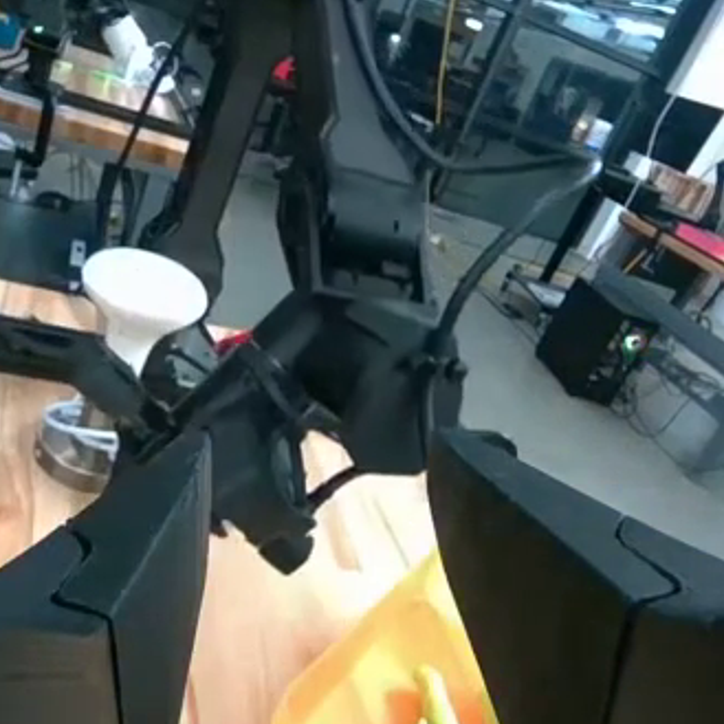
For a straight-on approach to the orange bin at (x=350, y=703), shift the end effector 45 millimetres right and 327 millimetres down.
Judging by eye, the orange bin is 467 millimetres from the camera.
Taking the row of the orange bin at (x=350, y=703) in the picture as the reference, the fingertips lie above it.
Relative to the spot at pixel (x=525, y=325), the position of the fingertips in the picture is lower.
